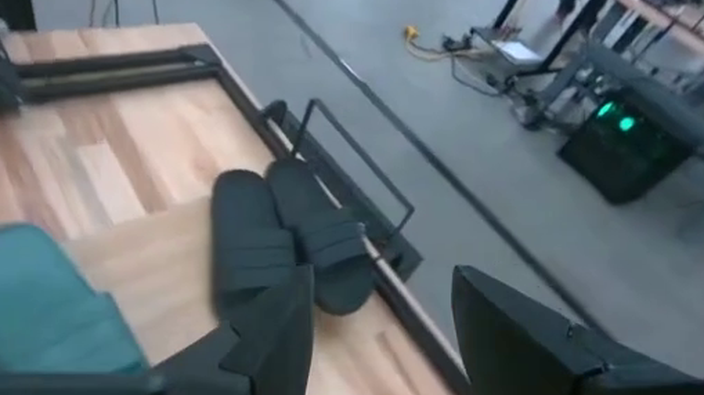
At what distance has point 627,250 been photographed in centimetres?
234.7

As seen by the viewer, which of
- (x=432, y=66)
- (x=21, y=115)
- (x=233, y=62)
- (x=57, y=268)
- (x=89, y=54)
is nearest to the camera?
(x=57, y=268)

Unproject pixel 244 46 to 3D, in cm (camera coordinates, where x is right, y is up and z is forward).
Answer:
(-59.4, 83.3, 246.9)

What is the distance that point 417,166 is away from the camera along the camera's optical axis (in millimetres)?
2259

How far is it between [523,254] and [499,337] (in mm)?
2150

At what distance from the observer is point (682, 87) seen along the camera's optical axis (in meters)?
2.64

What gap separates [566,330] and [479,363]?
24 millimetres

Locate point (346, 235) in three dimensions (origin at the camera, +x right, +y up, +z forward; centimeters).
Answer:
(-0.7, -4.7, 55.5)

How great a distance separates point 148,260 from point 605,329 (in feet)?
6.55

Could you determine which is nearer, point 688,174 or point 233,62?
point 233,62

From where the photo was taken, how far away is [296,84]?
238.3 cm

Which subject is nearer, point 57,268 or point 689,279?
point 57,268

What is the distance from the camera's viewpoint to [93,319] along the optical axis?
39.2 cm

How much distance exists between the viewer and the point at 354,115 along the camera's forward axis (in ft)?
7.79

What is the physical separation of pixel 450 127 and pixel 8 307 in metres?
2.43

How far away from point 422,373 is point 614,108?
98.38 inches

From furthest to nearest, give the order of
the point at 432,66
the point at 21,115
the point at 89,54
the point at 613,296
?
the point at 432,66 → the point at 613,296 → the point at 89,54 → the point at 21,115

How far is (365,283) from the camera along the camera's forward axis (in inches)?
21.82

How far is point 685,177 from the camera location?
3082 mm

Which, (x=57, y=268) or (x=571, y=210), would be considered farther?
(x=571, y=210)

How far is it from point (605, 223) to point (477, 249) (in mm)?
943

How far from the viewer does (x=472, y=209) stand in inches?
85.91

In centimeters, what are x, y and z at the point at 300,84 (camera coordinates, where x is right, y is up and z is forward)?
(-27.2, 59.8, 239.3)
